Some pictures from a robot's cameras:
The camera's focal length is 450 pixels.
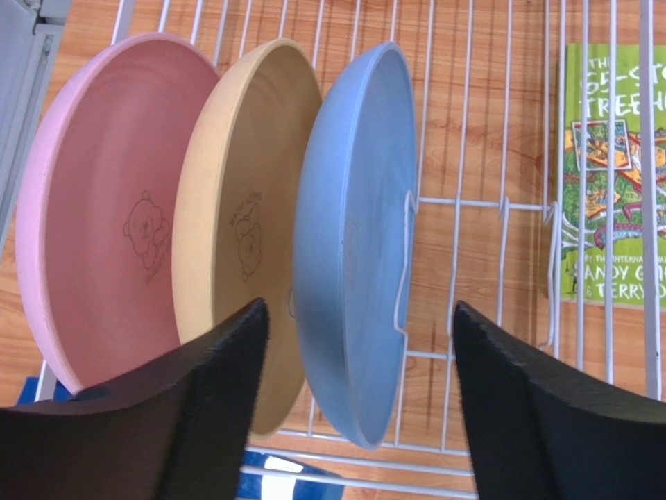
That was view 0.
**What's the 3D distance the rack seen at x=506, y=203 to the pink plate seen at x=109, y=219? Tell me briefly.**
Looks like 26.2 centimetres.

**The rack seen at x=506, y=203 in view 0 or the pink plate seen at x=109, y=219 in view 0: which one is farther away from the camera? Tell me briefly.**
The rack sits farther back.

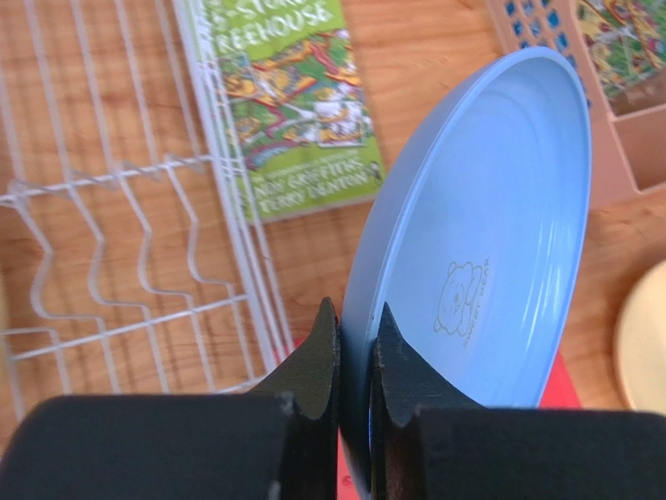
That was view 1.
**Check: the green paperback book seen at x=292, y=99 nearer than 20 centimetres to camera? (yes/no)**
No

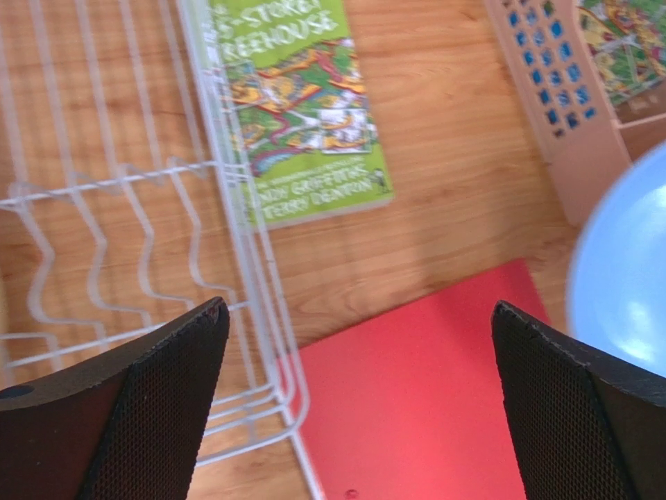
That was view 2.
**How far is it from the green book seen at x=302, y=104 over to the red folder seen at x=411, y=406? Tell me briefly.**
Close to 25.9 centimetres.

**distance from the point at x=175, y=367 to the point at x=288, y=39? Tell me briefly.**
Looks like 33.4 centimetres.

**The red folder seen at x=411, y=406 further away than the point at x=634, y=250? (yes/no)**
Yes

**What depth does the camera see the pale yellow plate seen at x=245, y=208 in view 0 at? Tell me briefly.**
The camera is 23.5 centimetres from the pale yellow plate seen at x=245, y=208 in view 0.

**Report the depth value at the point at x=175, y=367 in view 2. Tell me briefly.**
Somewhere near 10.8 centimetres.

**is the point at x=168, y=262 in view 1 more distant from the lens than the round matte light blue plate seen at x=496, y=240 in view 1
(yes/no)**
Yes

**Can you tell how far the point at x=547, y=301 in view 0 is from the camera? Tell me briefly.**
The camera is 32.3 centimetres from the point at x=547, y=301 in view 0.

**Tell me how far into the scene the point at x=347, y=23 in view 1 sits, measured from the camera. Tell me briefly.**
It's roughly 41.2 centimetres from the lens.

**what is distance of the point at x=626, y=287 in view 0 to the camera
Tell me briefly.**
Roughly 29.4 centimetres.

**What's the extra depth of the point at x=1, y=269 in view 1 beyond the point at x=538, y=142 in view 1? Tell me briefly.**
About 15.2 centimetres.

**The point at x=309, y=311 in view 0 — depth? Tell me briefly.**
Estimated at 16.2 centimetres.

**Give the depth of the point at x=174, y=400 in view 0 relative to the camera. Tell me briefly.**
It's roughly 7.8 centimetres from the lens.

